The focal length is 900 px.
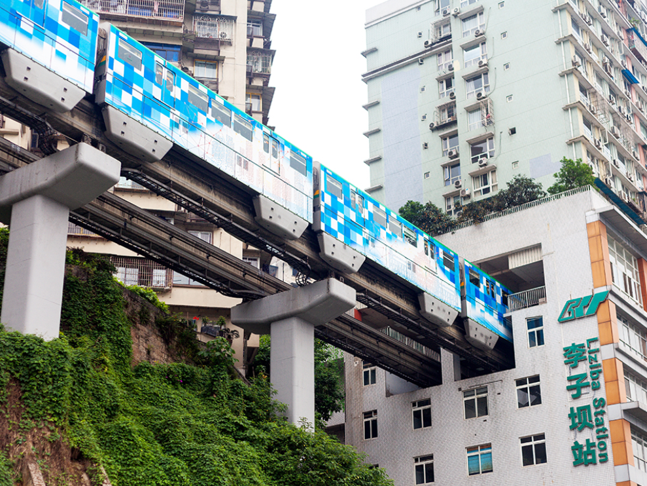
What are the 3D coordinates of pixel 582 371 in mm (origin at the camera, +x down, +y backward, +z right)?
(5286, -36776, 10707)

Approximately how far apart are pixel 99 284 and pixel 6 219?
14.0 ft

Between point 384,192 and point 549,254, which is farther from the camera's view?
point 384,192

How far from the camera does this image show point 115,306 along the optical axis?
95.0ft

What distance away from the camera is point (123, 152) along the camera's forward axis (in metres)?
26.1

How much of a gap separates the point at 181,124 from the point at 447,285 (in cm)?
1526

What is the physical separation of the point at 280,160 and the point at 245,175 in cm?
218

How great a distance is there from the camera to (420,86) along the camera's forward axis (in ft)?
206

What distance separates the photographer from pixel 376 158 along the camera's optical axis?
63707 mm

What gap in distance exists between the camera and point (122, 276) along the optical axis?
43.9m

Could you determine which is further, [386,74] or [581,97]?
[386,74]

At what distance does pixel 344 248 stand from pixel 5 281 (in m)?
12.6

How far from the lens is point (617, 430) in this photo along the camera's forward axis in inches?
1373

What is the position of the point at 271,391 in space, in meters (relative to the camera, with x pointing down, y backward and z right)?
(5.22, -31.60, -1.82)

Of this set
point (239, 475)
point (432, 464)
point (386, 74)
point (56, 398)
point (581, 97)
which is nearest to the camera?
point (56, 398)

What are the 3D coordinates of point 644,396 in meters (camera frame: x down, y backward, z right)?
(6.66, -38.54, 13.91)

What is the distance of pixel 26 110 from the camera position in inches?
947

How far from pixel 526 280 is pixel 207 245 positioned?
19.5 metres

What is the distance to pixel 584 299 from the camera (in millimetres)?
38140

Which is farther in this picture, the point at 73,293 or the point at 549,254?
the point at 549,254

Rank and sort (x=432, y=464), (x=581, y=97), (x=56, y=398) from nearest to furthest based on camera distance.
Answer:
(x=56, y=398), (x=432, y=464), (x=581, y=97)

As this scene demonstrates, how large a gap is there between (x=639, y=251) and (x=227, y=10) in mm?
27158

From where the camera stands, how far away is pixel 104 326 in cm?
2821
